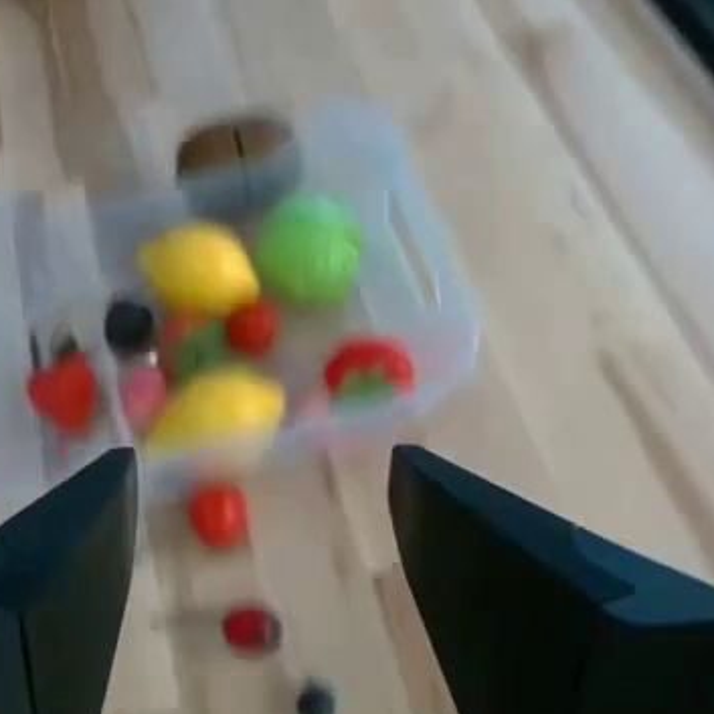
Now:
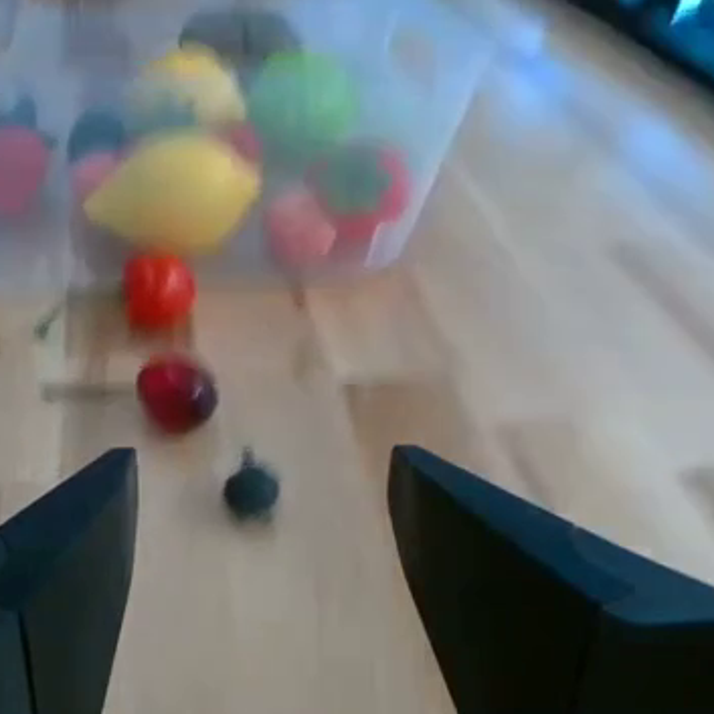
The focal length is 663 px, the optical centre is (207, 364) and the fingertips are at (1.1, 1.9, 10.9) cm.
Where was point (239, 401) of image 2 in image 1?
[296, 612]
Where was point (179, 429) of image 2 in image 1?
[257, 651]
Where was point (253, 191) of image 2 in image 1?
[279, 408]
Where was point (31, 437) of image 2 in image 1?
[153, 672]
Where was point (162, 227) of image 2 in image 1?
[212, 466]
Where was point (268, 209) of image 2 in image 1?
[292, 412]
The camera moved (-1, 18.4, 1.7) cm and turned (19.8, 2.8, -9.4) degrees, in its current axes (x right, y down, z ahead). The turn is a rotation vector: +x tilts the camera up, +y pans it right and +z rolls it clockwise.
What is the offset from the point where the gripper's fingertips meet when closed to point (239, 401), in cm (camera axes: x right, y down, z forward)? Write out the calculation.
Same point in image 1: (296, 612)
Lens distortion: small
With the camera's turn undone = (296, 612) rotated by (-19.8, -2.8, 9.4) degrees = (207, 936)
Shift in y = 936 - 401 = 535 px
Pixels from centre = 936 - 364 = 572 px
Depth = (focal length × move down - pixels from centre × move ahead) / shift = (663 × 18.4 - 572 × 1.7) / 535 = (12199.2 - 972.4) / 535 = 11226.8 / 535 = 21.0 cm
Right of the camera = (x - centre x) × depth / focal length = (239 - 207) × 21.0 / 663 = 1.0 cm
Down from the camera = (y - centre y) × depth / focal length = (401 - 364) × 21.0 / 663 = 1.2 cm
Offset = (right, down, depth) - fingertips = (1.0, 1.2, 21.0) - (1.1, 1.9, 10.9) = (-0.1, -0.7, 10.1) cm
Is that point where the fingertips would close? no
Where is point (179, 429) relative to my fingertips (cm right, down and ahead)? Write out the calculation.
Same point in image 1: (257, 651)
Lens distortion: small
With the camera's turn undone = (257, 651) rotated by (-19.8, -2.8, 9.4) degrees = (151, 988)
Shift in y = 988 - 429 = 559 px
Pixels from centre = 988 - 364 = 624 px
Depth = (focal length × move down - pixels from centre × move ahead) / shift = (663 × 18.4 - 624 × 1.7) / 559 = (12199.2 - 1060.8) / 559 = 11138.4 / 559 = 19.9 cm
Right of the camera = (x - centre x) × depth / focal length = (179 - 207) × 19.9 / 663 = -0.8 cm
Down from the camera = (y - centre y) × depth / focal length = (429 - 364) × 19.9 / 663 = 2.0 cm
Offset = (right, down, depth) - fingertips = (-0.8, 2.0, 19.9) - (1.1, 1.9, 10.9) = (-1.9, 0.1, 9.0) cm
Is that point where the fingertips would close? no
